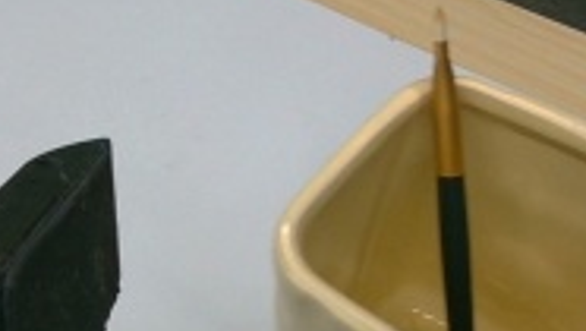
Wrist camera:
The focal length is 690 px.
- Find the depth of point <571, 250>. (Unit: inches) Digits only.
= 7.6
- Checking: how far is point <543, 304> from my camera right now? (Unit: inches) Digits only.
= 8.4
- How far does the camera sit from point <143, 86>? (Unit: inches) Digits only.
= 13.8
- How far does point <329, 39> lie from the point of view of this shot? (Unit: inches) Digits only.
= 14.8
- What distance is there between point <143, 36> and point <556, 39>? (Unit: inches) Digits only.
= 9.4
